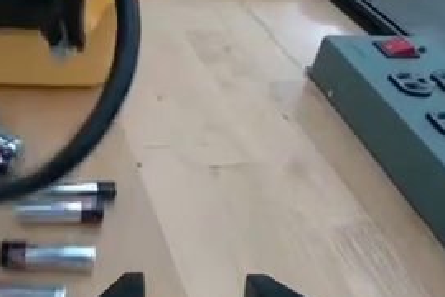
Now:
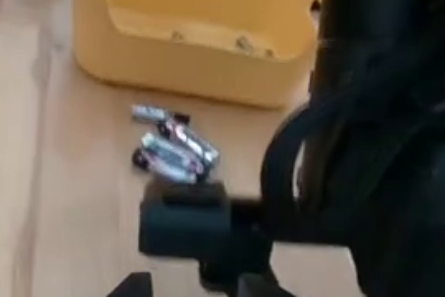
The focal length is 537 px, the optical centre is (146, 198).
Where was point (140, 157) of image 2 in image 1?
out of view
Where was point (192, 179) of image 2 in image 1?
out of view
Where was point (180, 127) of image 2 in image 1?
out of view
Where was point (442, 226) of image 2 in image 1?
moved
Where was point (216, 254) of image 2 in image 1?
moved
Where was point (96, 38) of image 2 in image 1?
out of view
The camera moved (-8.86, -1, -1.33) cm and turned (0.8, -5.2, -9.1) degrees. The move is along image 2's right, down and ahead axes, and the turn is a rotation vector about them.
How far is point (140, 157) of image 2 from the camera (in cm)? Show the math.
Match in image 1: out of view, so can't triangulate
Depth ≈ 33.9 cm
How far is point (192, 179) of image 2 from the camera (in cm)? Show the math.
Match in image 1: out of view, so can't triangulate
Depth ≈ 33.5 cm
